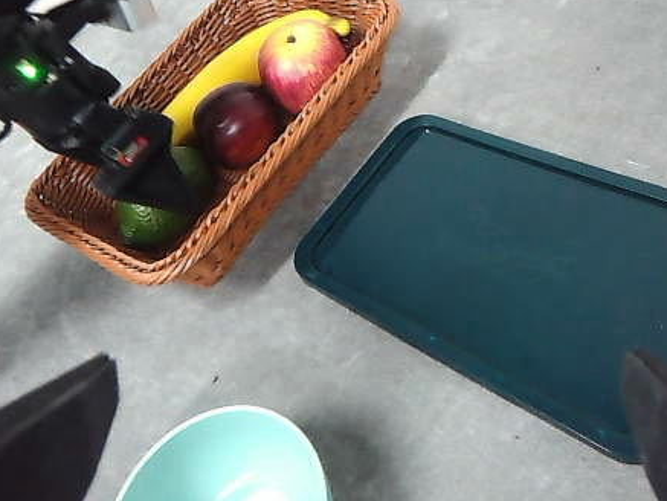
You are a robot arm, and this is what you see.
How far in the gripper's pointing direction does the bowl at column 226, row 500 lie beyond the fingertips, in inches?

Around 8 in to go.

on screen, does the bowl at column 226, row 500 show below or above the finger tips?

In the image, the bowl at column 226, row 500 is below the finger tips.

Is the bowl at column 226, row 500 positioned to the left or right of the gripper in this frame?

Left, as far as I can tell.

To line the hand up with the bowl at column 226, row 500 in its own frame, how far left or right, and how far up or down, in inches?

You'd move 3 in left and 9 in down.

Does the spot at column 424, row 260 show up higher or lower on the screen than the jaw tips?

In the camera image, the spot at column 424, row 260 appears higher than the jaw tips.

